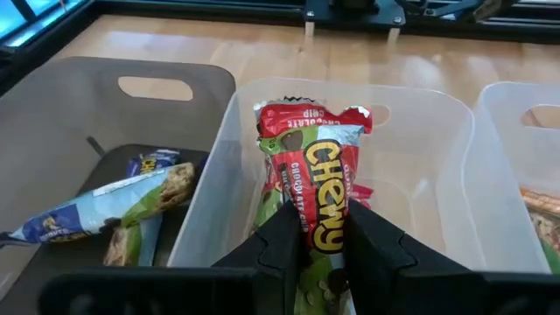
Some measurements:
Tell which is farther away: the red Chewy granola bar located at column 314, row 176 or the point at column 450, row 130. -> The point at column 450, row 130.
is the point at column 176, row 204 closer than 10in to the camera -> Yes.
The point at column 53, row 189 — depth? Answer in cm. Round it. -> Approx. 20cm.
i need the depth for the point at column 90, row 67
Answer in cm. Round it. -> Approx. 20cm.
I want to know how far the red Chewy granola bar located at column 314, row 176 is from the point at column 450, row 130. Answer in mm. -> Approx. 138mm.
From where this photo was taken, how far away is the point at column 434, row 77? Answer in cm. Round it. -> Approx. 32cm.
